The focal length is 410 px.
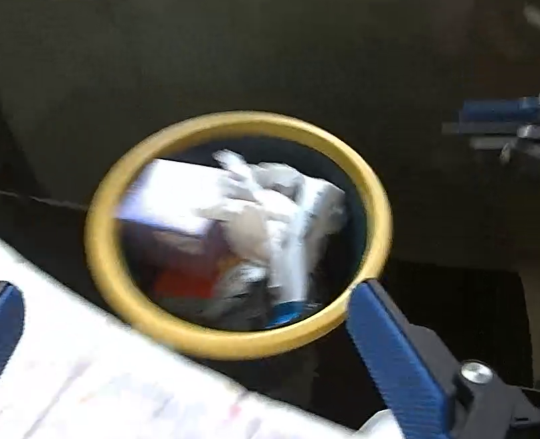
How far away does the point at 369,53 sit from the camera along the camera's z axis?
59.7 centimetres

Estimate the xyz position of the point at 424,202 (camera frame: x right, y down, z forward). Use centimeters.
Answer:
(33.3, -2.9, 83.9)

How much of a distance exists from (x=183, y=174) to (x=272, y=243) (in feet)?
0.323

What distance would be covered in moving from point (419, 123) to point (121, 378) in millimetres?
649

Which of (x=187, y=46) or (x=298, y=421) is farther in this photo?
(x=187, y=46)

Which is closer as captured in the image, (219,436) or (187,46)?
(219,436)

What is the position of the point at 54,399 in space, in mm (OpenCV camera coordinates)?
(-107, 99, 181)

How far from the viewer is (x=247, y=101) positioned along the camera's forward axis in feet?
2.324

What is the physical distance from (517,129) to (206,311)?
266mm

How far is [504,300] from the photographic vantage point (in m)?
1.013

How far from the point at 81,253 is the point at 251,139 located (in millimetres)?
810

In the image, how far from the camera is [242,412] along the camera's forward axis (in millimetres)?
188

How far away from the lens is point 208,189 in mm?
335

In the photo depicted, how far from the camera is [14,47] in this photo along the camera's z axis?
2.176 ft

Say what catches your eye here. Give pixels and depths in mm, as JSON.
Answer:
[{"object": "desk", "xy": [51, 437], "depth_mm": 167}]

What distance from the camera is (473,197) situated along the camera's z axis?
809 mm

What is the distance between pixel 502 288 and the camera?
40.71 inches

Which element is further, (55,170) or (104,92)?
(55,170)
